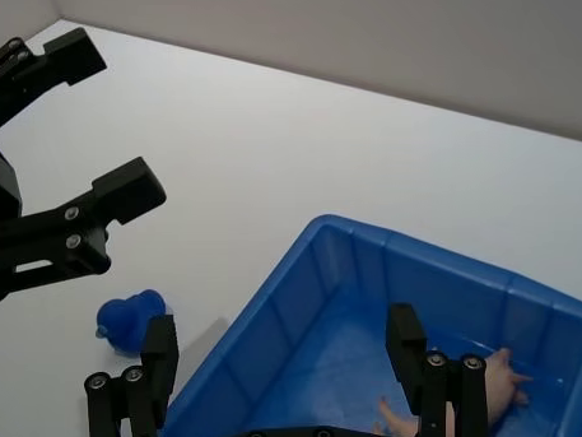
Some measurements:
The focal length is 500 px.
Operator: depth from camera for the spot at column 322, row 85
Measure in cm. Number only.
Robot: 57.1
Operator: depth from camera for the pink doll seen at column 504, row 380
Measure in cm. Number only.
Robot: 29.7
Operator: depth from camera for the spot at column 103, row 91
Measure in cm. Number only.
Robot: 66.3
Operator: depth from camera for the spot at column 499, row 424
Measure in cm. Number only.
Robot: 30.3
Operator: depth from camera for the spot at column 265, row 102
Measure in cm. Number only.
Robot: 57.1
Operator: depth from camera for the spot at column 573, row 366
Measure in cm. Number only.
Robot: 27.3
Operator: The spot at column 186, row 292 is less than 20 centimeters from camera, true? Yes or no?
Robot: no
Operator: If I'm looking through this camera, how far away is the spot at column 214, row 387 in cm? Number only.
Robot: 28.9
